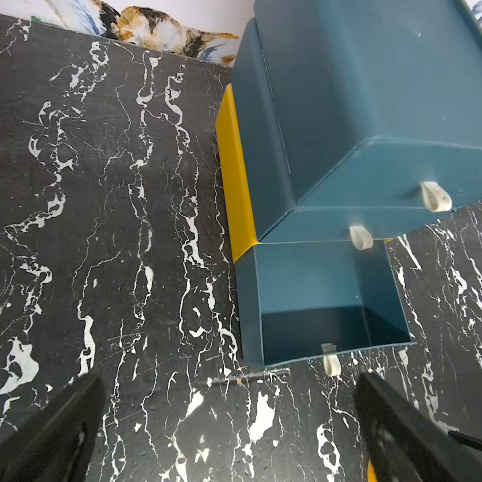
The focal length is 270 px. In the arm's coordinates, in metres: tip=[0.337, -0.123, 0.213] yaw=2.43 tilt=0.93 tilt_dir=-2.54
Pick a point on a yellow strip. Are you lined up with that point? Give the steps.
Yellow strip: pixel (244, 239)
Spot straight below the gripper: (168, 372)
Gap right in the image ≈ 0.062 m
Gap up in the image ≈ 0.119 m
Image right, in the arm's axes = (cos(yaw), sin(yaw)) = (cos(2.43), sin(2.43)) = (-0.757, 0.653)
Image up, in the arm's axes = (-sin(yaw), cos(yaw)) = (-0.653, -0.757)
Move = gap right × image right + gap up × image up = 0.062 × (-0.757, 0.653) + 0.119 × (-0.653, -0.757) = (-0.125, -0.050) m
New position = tip + move = (0.337, -0.123) + (-0.125, -0.050) = (0.212, -0.173) m
Length of the move = √((-0.125)² + (-0.050)²) = 0.135 m
Lined up (within 0.02 m)? 0.135 ≥ 0.02, so no
